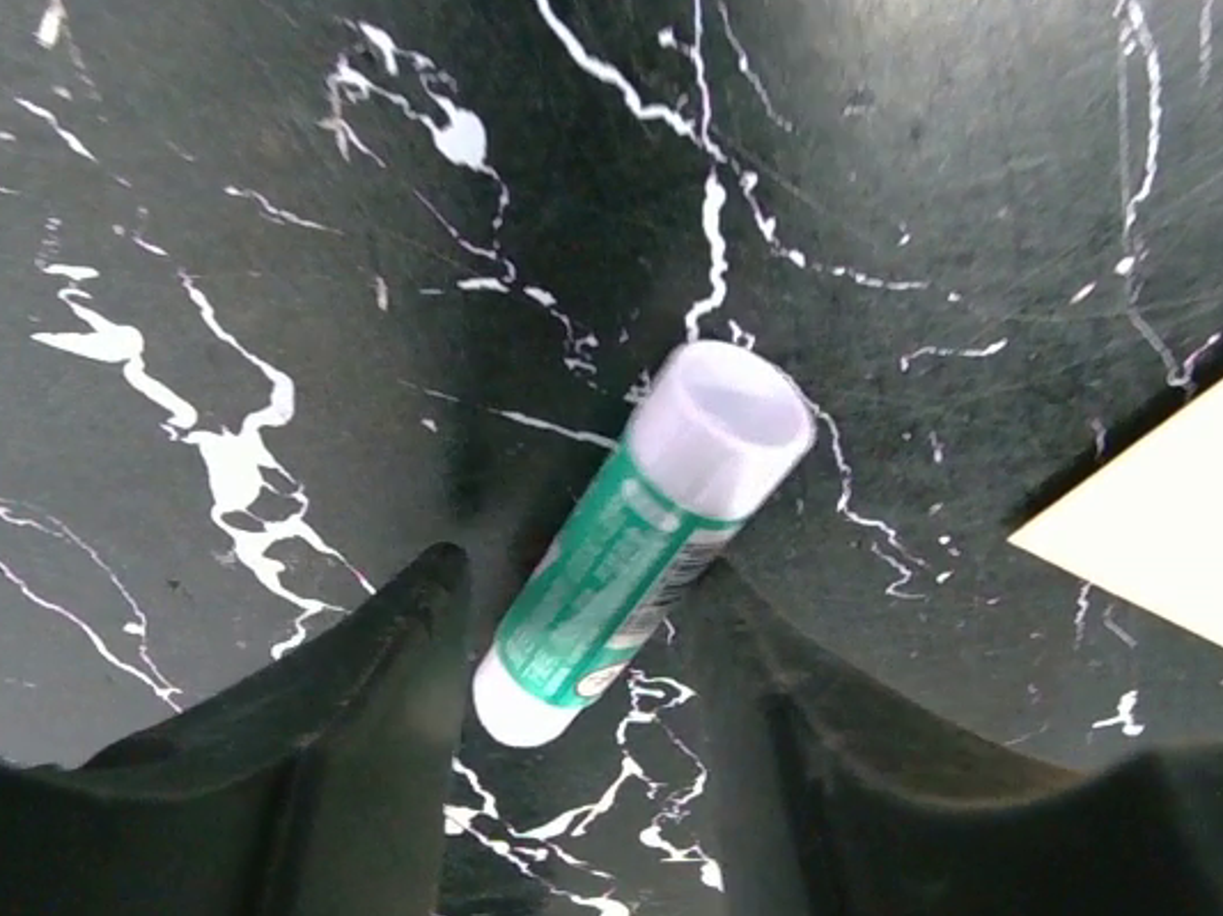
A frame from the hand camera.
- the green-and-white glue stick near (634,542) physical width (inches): 0.7
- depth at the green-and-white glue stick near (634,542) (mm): 129
